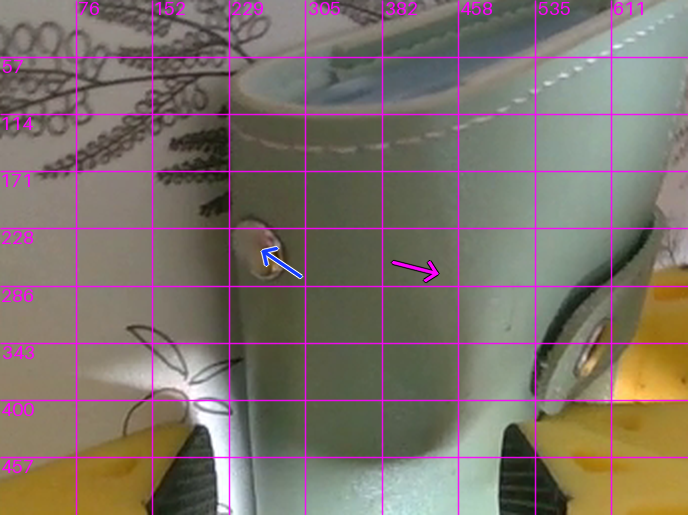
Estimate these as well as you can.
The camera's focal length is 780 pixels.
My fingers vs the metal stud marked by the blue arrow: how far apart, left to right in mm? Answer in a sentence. The off-center distance of the metal stud marked by the blue arrow from the gripper centerline is 10 mm to the left.
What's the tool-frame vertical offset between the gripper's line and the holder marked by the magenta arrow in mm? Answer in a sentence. To bring the jaws onto the holder marked by the magenta arrow vertically in the wrist view, the gripper should travel 26 mm up.
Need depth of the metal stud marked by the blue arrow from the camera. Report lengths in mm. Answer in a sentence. From where the picture was taken, the metal stud marked by the blue arrow is about 80 mm away.
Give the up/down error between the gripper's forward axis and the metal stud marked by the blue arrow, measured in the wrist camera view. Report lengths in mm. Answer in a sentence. Seen from the wrist camera, the metal stud marked by the blue arrow sits off the gripper axis vertically, at 30 mm up.
